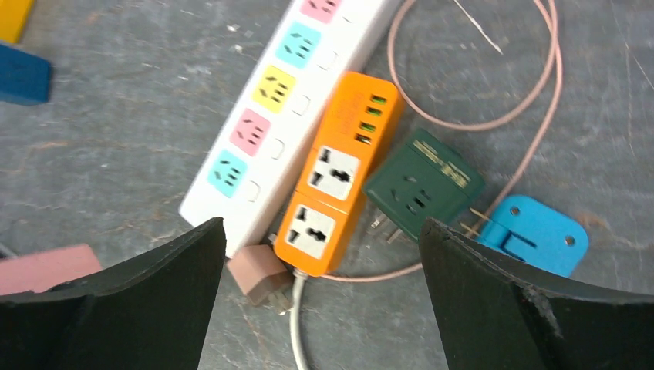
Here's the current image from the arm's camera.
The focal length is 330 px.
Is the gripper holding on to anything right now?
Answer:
No, it doesn't appear to be.
depth from camera for the orange socket block at x=338, y=173
Measure in centimeters. Just the number.
Answer:
25.5
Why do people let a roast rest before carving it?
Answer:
Resting helps the meat hold on to its juices when it's cut.
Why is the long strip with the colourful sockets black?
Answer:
It isn't black; the long strip's body is white.
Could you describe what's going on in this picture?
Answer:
A gripper's two dark fingers reach over a speckled grey surface scattered with electrical items. There is a long power strip with pastel sockets, an orange socket block, and green, blue and brown pieces nearby. A pinkish cable curves across the surface.
Which sits further from the lens, the small brown plug at x=258, y=270 or the blue adapter at x=534, y=235?
Answer:
small brown plug
How far does the green adapter at x=423, y=181 lie from the point of view of this shot? Measure in centimeters. Just the number.
Answer:
20.7
